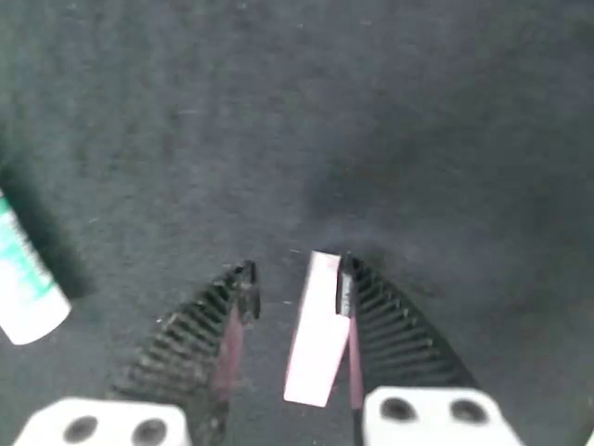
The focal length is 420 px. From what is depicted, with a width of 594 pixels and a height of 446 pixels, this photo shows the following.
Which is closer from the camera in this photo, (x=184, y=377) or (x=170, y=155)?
(x=184, y=377)

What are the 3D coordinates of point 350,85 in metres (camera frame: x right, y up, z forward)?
(0.013, 0.039, 0.118)

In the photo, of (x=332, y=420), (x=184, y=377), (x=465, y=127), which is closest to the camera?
(x=184, y=377)

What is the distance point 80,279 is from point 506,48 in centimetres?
15.6

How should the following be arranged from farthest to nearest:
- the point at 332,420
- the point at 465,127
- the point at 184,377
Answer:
the point at 332,420 → the point at 465,127 → the point at 184,377

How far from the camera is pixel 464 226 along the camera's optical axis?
5.27 inches

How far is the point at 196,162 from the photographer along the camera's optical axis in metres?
0.131

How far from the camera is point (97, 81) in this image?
12.3 centimetres

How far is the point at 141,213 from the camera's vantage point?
14.0cm

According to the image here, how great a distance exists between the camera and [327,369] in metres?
0.160

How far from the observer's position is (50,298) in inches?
5.55

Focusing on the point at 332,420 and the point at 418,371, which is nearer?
the point at 418,371

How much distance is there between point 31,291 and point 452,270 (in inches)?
5.46

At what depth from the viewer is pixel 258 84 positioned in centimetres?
12.0

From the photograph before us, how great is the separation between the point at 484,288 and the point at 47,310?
0.485ft

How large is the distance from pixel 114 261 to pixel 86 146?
1.63 inches

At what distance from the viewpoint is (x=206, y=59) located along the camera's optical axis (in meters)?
0.118

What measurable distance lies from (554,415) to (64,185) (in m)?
0.200

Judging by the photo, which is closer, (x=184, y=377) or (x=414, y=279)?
(x=184, y=377)

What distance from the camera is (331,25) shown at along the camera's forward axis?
11.2 cm

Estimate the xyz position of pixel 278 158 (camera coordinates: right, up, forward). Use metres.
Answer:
(-0.008, 0.020, 0.129)

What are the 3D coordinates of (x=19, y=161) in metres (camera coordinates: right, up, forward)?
(-0.092, 0.020, 0.135)

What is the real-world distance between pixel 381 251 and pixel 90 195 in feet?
0.322
